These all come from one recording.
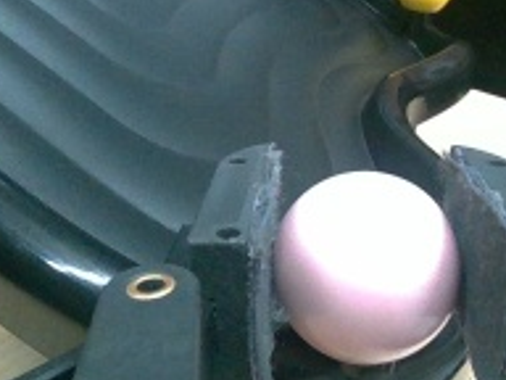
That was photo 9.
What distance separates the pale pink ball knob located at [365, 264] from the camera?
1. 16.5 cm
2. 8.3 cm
2.
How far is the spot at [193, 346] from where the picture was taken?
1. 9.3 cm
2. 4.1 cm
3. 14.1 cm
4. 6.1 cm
4.
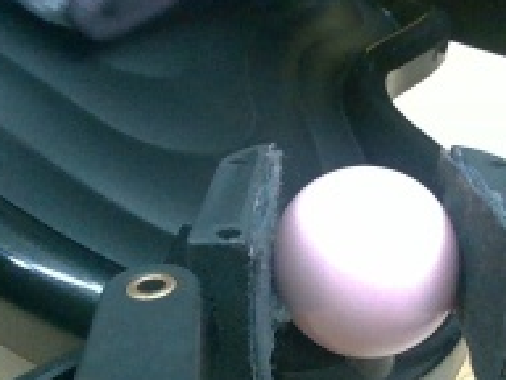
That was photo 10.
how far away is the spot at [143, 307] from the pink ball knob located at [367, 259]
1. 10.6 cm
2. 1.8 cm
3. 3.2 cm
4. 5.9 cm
3.
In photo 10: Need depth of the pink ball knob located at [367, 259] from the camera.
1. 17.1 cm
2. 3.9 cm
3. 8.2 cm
3.
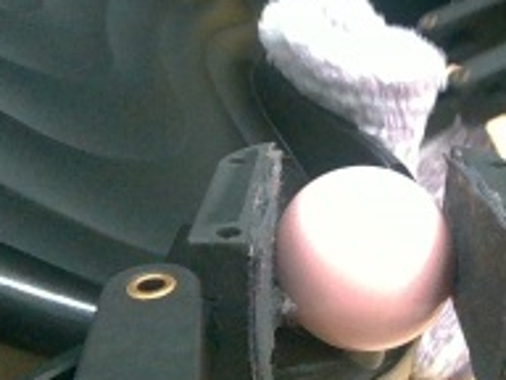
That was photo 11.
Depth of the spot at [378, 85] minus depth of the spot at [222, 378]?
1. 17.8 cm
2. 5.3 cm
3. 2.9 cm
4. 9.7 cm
4.
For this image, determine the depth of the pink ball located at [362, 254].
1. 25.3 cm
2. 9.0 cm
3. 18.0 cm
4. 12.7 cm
2.
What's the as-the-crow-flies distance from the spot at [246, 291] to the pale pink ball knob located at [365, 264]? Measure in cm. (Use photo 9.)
2.0 cm.
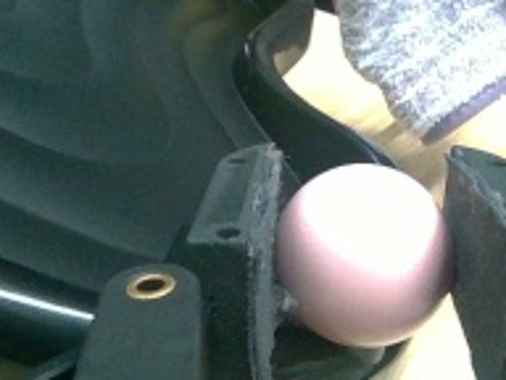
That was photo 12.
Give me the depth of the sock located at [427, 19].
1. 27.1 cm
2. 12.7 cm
1.
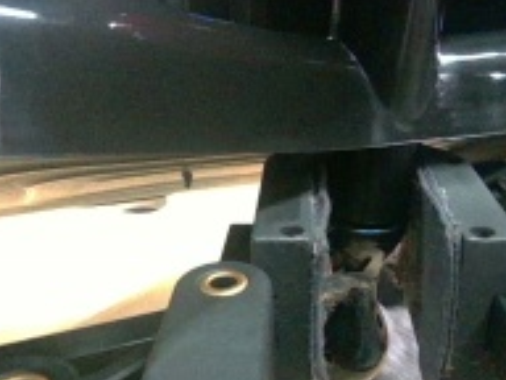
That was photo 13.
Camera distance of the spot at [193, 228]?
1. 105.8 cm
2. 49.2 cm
2.
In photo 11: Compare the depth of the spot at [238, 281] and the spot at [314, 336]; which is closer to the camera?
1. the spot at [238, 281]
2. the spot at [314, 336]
1.
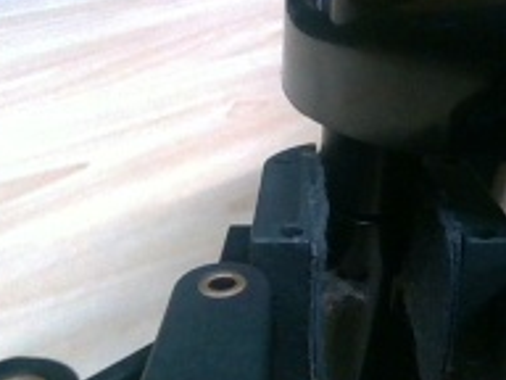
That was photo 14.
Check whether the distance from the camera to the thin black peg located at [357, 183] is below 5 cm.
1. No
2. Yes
1.
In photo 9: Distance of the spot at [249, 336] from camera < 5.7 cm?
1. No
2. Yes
1.
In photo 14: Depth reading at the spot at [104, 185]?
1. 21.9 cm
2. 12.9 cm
1.
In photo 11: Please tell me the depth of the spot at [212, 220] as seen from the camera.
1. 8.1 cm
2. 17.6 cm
1.
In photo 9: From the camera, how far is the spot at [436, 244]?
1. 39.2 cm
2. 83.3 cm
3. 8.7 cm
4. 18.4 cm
3.
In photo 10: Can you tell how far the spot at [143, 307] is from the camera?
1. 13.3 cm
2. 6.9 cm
2.
